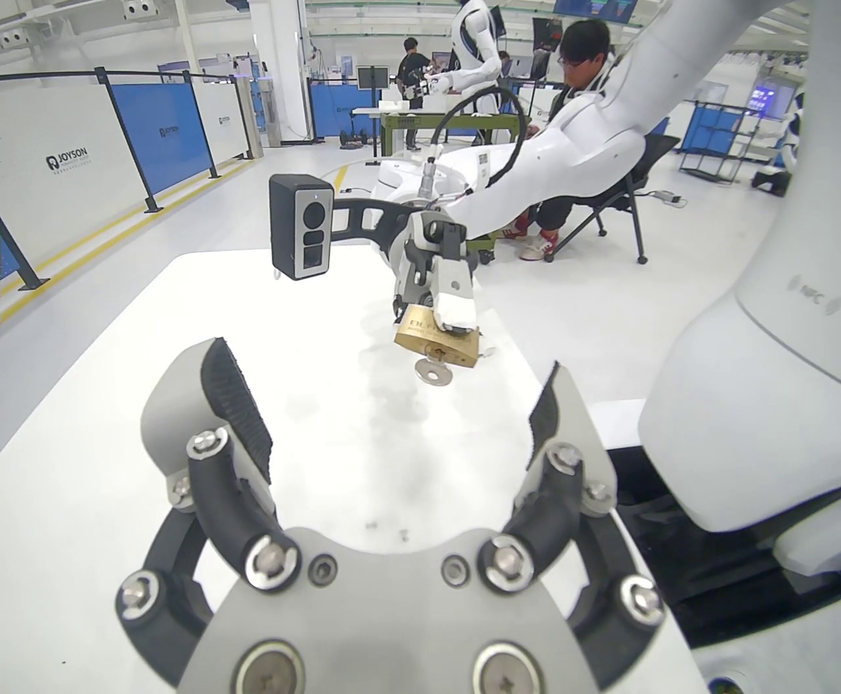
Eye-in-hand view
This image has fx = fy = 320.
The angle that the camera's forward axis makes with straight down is 51 degrees.
